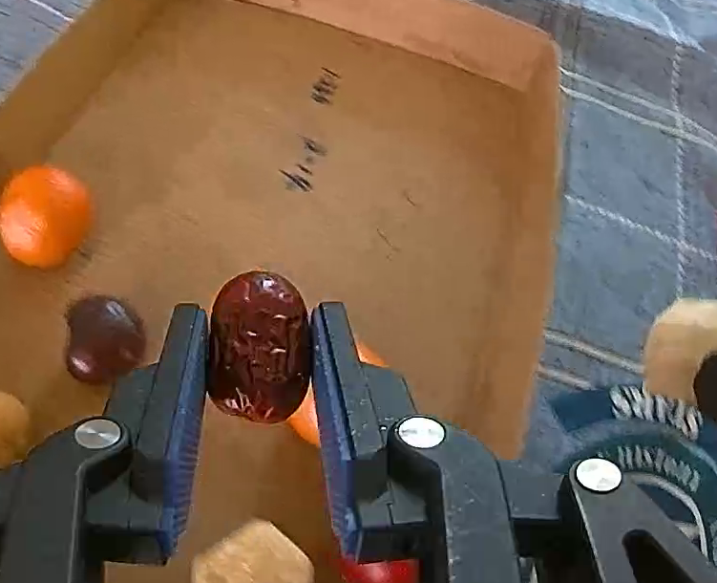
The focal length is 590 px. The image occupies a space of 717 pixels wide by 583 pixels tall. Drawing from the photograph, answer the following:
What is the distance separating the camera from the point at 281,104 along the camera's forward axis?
0.819ft

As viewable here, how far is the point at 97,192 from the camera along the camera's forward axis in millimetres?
216

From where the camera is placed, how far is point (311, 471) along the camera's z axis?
18.9cm

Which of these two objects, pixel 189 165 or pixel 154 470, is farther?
pixel 189 165

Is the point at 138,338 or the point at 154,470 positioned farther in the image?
the point at 138,338

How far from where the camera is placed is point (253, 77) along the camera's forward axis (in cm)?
25.4

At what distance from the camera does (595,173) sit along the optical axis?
0.268m

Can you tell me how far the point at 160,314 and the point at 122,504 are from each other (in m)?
0.135

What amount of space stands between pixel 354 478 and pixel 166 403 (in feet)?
0.106

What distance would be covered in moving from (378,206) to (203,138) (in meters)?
0.079

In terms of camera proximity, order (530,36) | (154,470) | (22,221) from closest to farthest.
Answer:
(154,470) → (22,221) → (530,36)

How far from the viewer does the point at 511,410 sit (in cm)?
18.3

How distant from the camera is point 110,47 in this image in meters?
0.235

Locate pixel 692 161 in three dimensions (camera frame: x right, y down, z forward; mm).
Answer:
(186, -60, 281)

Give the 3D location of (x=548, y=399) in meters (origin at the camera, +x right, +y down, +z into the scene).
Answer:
(0.073, 0.044, 0.217)

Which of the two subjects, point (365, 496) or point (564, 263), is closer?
point (365, 496)

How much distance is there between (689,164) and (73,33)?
314mm

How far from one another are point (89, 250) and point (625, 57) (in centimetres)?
30.7

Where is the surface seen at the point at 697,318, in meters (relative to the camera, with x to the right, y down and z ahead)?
(0.089, 0.011, 0.137)

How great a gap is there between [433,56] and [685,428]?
0.699 feet

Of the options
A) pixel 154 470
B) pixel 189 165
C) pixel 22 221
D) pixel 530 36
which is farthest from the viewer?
pixel 530 36

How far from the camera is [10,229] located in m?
0.174

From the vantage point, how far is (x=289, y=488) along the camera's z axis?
18.5 centimetres
